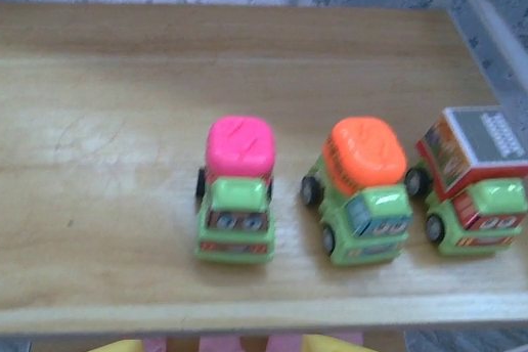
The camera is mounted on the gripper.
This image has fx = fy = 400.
Q1. Does the small truck near 475,163 have to move left or right to be centred horizontally in the picture?
A1. left

Q2. Could you work out how the top board near 43,207 must move to reach the small truck near 475,163, in terms of the camera's left/right, up/down and forward/back? In cm, please. Round it. Use signs: + is left and down and forward.
A2. -16, -2, -2

Q3. In this wrist-camera shot, is the top board near 43,207 to the right or the left of the orange-topped truck near 354,186?
A3. left

